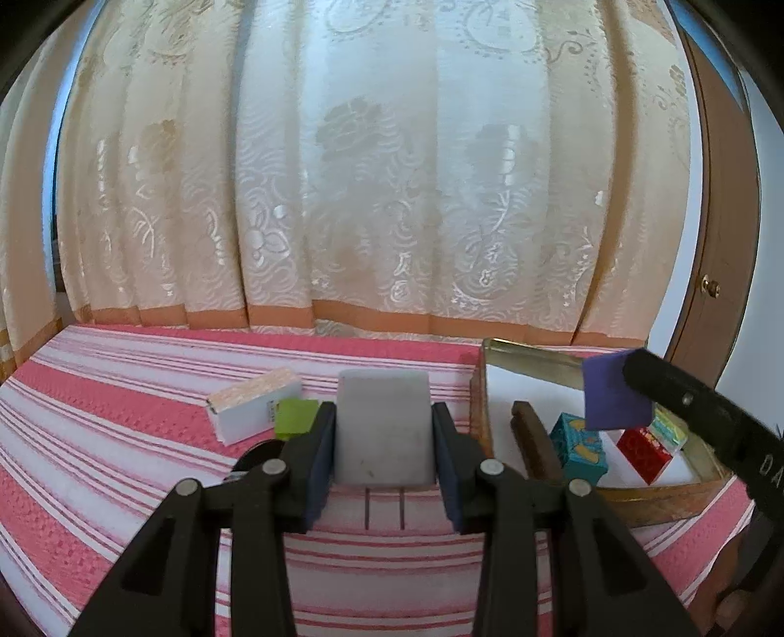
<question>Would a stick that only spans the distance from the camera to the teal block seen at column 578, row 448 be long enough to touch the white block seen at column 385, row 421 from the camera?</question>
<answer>yes</answer>
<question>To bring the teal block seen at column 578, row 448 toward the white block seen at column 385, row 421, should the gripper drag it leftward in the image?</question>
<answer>yes</answer>
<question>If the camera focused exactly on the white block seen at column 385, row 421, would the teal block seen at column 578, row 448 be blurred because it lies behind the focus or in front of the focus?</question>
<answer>behind the focus</answer>
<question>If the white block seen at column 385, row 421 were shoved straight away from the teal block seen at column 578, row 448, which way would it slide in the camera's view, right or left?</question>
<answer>left</answer>
